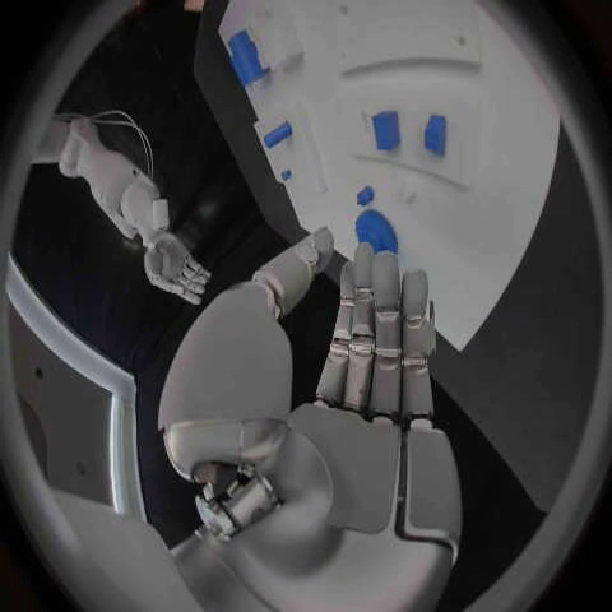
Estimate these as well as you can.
<question>Estimate the camera's range to pixel (314, 212). Give it in centimeters.</question>
<answer>31.3 cm</answer>
<question>Estimate the camera's range to pixel (436, 370). Give it in centimeters.</question>
<answer>26.3 cm</answer>
<question>Estimate the camera's range to pixel (431, 362). Give it in centimeters.</question>
<answer>27.0 cm</answer>
<question>Estimate the camera's range to pixel (411, 228). Give it in centimeters.</question>
<answer>15.2 cm</answer>
<question>Estimate the camera's range to pixel (451, 307). Give it in centimeters.</question>
<answer>15.6 cm</answer>
<question>Estimate the camera's range to pixel (426, 232). Give it in centimeters.</question>
<answer>13.8 cm</answer>
<question>what is distance of pixel (356, 171) to the camera
Give it in centimeters.</question>
<answer>16.7 cm</answer>
